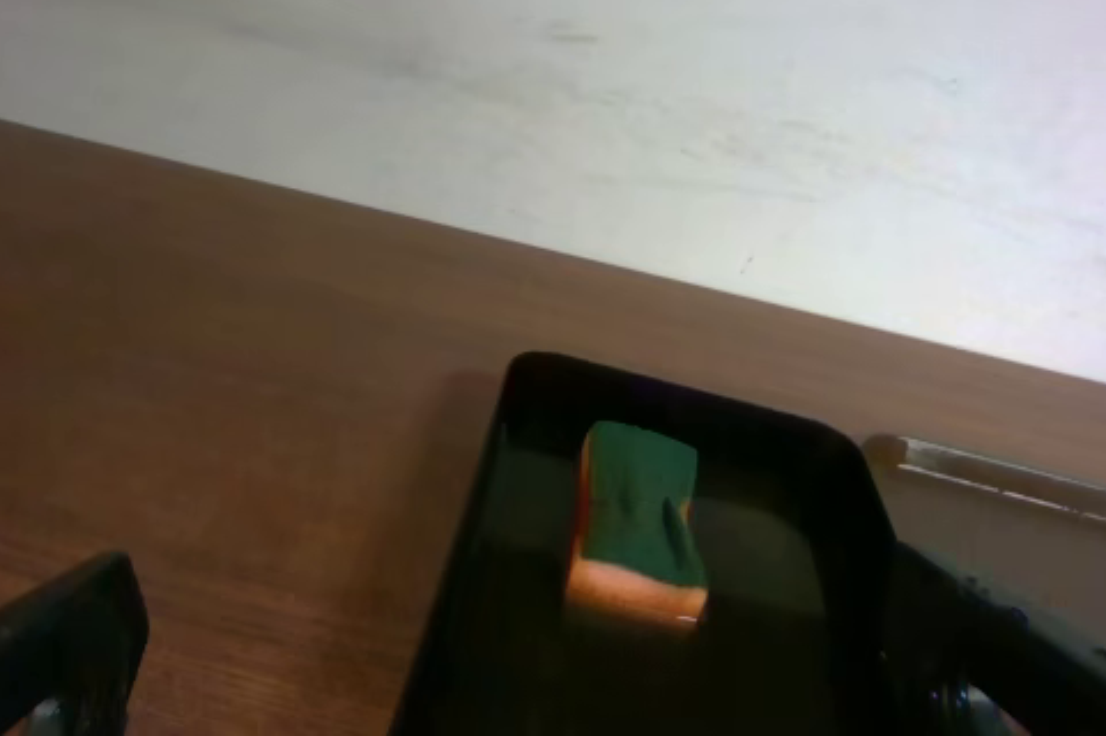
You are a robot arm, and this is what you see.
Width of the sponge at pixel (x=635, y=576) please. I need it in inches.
Best guess: 1.9 in.
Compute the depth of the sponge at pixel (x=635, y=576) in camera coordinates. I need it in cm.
It's about 29.8 cm away.
